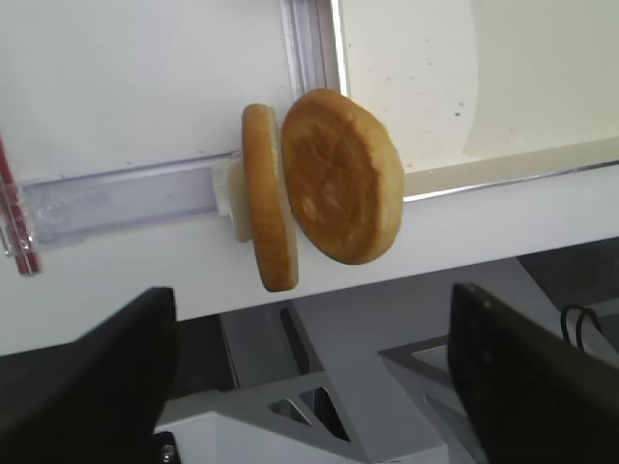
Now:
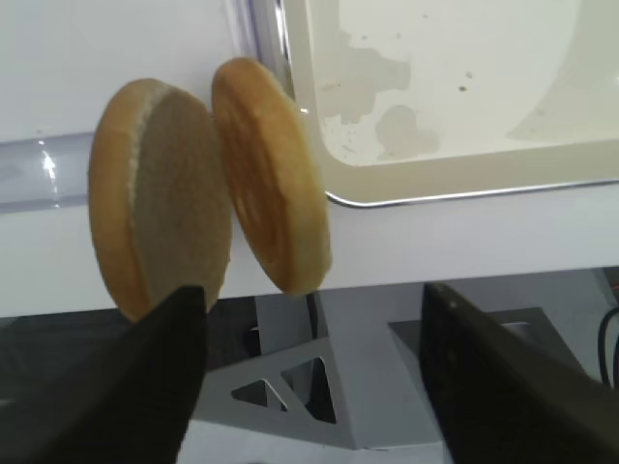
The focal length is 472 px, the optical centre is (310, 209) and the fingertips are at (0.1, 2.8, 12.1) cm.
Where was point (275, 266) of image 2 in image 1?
[352, 238]
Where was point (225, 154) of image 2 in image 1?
[293, 167]
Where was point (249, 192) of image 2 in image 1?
[327, 185]
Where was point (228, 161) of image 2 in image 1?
[299, 171]
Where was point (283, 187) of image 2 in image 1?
[376, 163]
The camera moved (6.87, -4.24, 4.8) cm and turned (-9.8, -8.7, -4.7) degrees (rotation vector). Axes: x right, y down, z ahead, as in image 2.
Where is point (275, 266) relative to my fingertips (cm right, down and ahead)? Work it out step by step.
Match in image 1: (352, 238)
Lens distortion: small
Without the rotation = (352, 238) rotated by (9.8, 8.7, 4.7) degrees = (427, 163)
Parallax in x = 427 - 275 = 152 px
Pixels from centre = 427 - 310 = 117 px
Depth = (focal length * move right - pixels from centre * move ahead) / parallax = (472 * 6.87 - 117 * 4.8) / 152 = (3242.64 - 561.6) / 152 = 2681.04 / 152 = 17.6 cm
Right of the camera = (x - centre x) * depth / focal length = (275 - 310) * 17.6 / 472 = -1.3 cm
Down from the camera = (y - centre y) * depth / focal length = (266 - 209) * 17.6 / 472 = 2.1 cm
Offset = (right, down, depth) - fingertips = (-1.3, 2.1, 17.6) - (0.1, 2.8, 12.1) = (-1.4, -0.7, 5.5) cm
Between the fingers? no
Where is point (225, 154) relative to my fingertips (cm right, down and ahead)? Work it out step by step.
Match in image 1: (293, 167)
Lens distortion: small
Without the rotation = (293, 167) rotated by (9.8, 8.7, 4.7) degrees = (373, 85)
Parallax in x = 373 - 225 = 148 px
Pixels from centre = 373 - 310 = 63 px
Depth = (focal length * move right - pixels from centre * move ahead) / parallax = (472 * 6.87 - 63 * 4.8) / 148 = (3242.64 - 302.4) / 148 = 2940.24 / 148 = 19.9 cm
Right of the camera = (x - centre x) * depth / focal length = (225 - 310) * 19.9 / 472 = -3.6 cm
Down from the camera = (y - centre y) * depth / focal length = (154 - 209) * 19.9 / 472 = -2.3 cm
Offset = (right, down, depth) - fingertips = (-3.6, -2.3, 19.9) - (0.1, 2.8, 12.1) = (-3.7, -5.1, 7.8) cm
Between the fingers? no
